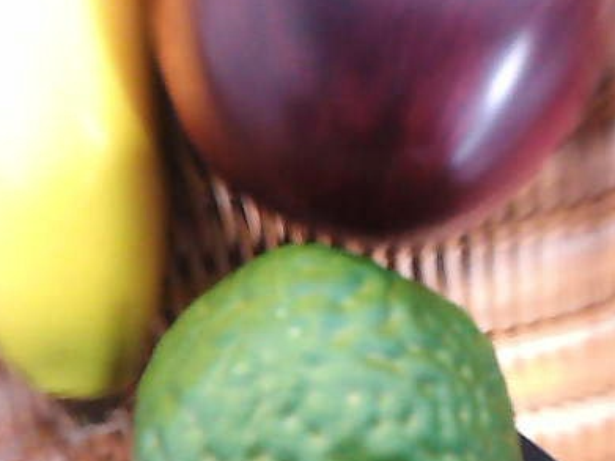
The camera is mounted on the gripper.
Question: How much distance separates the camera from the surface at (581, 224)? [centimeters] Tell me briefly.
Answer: The z-distance from the camera to the surface at (581, 224) is 15.2 cm.

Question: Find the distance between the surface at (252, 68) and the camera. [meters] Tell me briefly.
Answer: The range from the camera to the surface at (252, 68) is 0.092 m.

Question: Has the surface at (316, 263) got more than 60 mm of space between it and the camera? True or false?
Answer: true

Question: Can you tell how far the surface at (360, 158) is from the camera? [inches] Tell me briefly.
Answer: The distance between the lens and the surface at (360, 158) is 3.7 in.

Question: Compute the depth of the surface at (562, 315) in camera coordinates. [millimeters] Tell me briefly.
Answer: From the lens, the surface at (562, 315) is about 157 mm away.

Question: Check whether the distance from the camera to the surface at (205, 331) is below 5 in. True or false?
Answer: true

